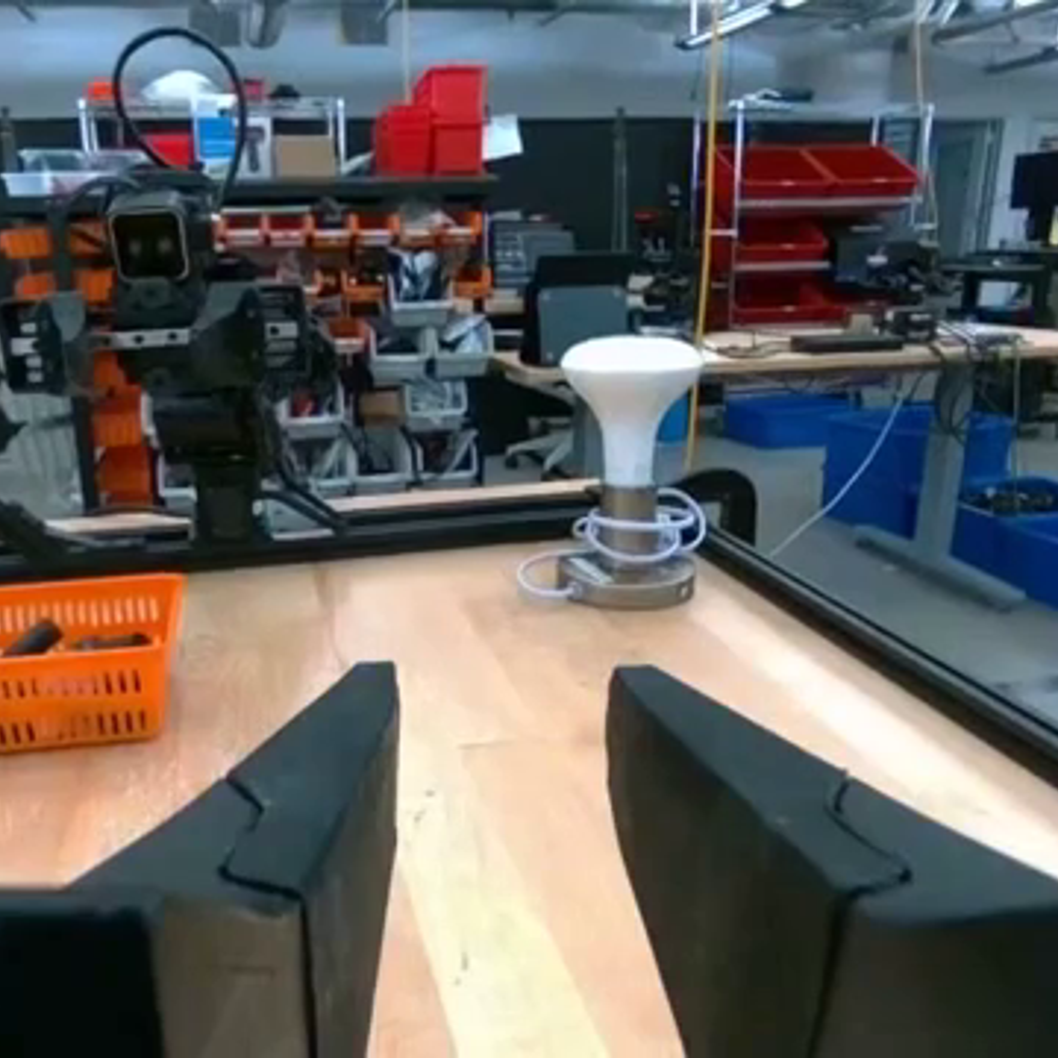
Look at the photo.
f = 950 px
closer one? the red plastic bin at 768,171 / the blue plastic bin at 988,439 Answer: The blue plastic bin.
